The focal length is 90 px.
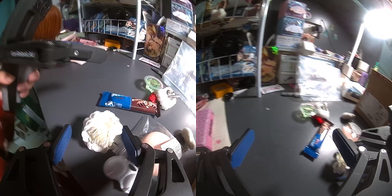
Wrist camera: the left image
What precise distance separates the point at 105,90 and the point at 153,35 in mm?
313

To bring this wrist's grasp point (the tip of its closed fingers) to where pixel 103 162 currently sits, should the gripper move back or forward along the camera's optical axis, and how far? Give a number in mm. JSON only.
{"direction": "back", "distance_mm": 27}

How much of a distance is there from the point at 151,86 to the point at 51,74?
0.874 feet

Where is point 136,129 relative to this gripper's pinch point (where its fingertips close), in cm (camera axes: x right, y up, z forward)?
(6.5, -0.5, 0.4)

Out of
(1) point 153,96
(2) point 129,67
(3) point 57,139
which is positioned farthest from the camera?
(2) point 129,67

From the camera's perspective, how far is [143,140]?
107 millimetres

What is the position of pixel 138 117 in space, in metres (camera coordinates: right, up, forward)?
(0.069, -0.032, 0.146)

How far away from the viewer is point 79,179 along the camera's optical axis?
0.08 m

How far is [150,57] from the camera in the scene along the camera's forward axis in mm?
320

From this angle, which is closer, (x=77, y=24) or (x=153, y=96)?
(x=153, y=96)

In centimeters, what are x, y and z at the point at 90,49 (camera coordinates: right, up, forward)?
(-0.7, 4.7, 8.1)

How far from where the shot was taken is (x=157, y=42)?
0.26m

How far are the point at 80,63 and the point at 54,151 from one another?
0.26 m

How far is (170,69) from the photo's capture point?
0.20 metres

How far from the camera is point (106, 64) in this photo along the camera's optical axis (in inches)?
10.52

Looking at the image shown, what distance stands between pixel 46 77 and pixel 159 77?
1.101 feet

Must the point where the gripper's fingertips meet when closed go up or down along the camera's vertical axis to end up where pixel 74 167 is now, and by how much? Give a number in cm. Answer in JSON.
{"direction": "down", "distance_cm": 4.8}

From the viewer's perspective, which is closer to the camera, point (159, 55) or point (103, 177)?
point (103, 177)

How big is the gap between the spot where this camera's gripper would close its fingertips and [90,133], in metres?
0.03

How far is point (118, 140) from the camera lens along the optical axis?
0.10 meters

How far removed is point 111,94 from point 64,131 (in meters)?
0.10

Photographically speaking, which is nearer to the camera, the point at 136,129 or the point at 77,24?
the point at 136,129

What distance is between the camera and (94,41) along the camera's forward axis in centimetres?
37.7

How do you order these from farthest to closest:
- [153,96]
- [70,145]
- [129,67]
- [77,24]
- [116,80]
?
[77,24]
[129,67]
[116,80]
[153,96]
[70,145]

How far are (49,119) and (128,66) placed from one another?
25.3 cm

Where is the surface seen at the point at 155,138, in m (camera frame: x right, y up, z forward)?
(0.080, -0.054, 0.101)

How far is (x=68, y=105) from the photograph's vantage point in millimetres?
166
